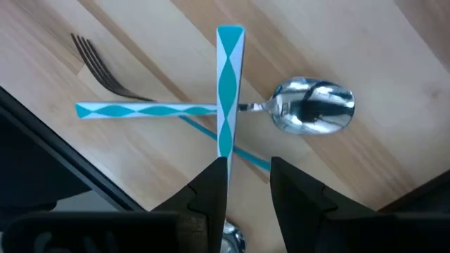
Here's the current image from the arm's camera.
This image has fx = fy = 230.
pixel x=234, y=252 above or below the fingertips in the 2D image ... below
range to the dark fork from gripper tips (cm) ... 13
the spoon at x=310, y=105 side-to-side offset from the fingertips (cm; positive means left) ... -4
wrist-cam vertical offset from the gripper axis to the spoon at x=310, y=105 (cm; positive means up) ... 2
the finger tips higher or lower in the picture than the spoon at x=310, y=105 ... lower
